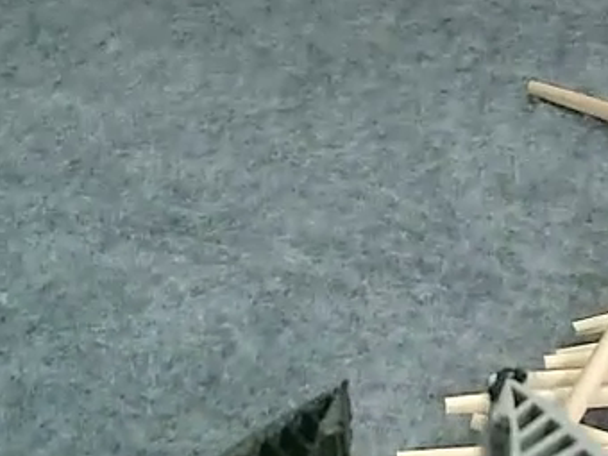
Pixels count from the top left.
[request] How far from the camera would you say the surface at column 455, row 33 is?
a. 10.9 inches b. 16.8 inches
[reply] a.
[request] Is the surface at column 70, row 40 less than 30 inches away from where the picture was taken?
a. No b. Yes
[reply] b.
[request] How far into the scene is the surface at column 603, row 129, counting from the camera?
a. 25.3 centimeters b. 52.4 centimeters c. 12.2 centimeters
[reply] a.
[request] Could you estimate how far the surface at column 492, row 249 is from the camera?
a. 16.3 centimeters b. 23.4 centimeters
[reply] b.
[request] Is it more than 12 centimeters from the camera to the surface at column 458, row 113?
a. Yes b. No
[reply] a.
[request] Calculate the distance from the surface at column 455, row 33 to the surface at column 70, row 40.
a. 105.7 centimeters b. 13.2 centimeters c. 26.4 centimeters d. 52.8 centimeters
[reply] b.
